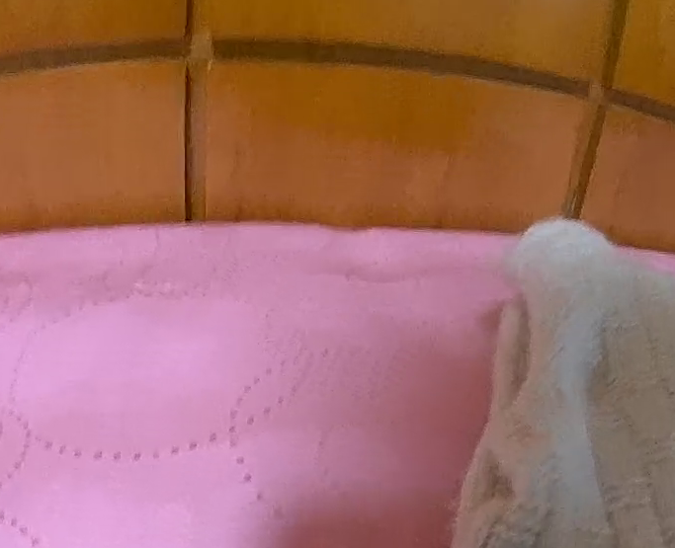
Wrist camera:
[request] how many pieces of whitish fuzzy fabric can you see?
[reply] just one
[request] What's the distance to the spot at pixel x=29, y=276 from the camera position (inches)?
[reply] 15.8 inches
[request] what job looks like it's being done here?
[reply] probably handling some cloth
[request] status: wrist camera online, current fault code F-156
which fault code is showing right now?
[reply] F-156
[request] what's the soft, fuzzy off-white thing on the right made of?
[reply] fabric
